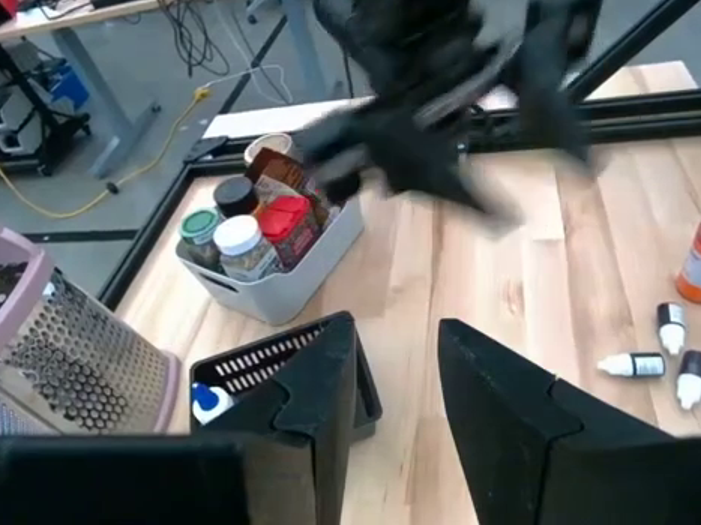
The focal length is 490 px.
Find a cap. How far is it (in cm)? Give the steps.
Pixel: (236, 195)
Edge pixels: (217, 203), (254, 190)
Size in pixels = √((254 - 217)² + (203 - 190)²) = 39 px
True size ≈ 4.0 cm
Distance from the camera = focal length · true size / size in pixels = 490 · 4.0 / 39 = 50.3 cm
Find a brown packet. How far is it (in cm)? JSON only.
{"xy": [276, 173], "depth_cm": 54.5}
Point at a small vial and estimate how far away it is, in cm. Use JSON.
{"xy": [629, 365], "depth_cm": 39.6}
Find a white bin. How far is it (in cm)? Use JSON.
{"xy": [269, 299], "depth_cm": 49.3}
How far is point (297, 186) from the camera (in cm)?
55.1
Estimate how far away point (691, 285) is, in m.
0.42
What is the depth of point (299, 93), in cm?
276.1
